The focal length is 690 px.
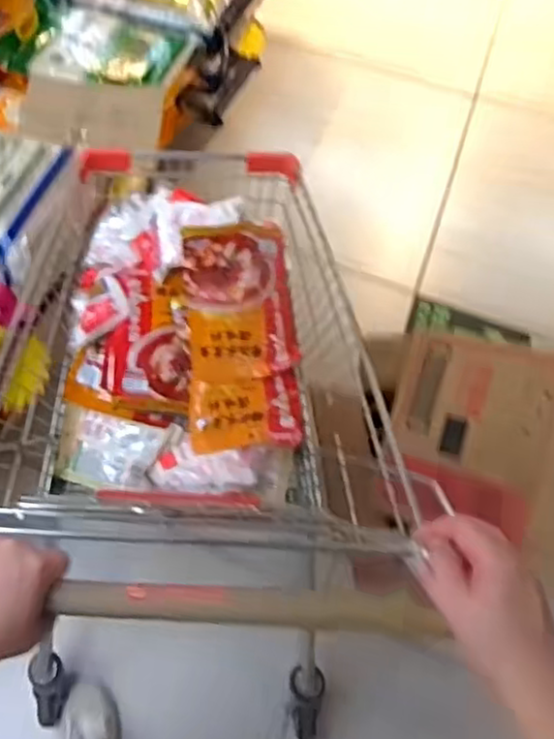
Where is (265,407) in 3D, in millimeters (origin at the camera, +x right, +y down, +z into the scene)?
(-25, 50, 1070)

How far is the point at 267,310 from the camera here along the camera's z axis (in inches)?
42.97

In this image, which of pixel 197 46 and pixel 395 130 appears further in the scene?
pixel 395 130

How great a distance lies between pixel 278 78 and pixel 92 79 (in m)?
0.796

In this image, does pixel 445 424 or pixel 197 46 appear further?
pixel 197 46

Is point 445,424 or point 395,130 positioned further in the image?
point 395,130

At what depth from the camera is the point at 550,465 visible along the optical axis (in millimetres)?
1080

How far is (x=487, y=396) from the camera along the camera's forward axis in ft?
3.790

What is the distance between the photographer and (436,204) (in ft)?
6.063

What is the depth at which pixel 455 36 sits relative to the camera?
6.651ft

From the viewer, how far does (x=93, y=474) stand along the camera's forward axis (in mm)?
1048

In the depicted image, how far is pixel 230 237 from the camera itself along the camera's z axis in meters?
1.071

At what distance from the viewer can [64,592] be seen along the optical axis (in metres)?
0.534

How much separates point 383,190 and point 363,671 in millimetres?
1141

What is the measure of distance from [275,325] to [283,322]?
18 mm

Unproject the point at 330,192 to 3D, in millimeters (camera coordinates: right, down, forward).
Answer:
(136, -491, 1877)

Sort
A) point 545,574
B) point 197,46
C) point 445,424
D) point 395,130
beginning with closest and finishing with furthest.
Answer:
point 545,574, point 445,424, point 197,46, point 395,130

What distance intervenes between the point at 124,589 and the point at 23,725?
1039 millimetres

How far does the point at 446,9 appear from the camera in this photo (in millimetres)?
2031

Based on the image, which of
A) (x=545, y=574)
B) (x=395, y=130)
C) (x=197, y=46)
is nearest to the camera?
(x=545, y=574)

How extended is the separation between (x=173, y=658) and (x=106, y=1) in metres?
1.461

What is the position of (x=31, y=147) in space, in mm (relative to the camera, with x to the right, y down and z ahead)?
(-422, -383, 1094)

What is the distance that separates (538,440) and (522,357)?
0.124 m
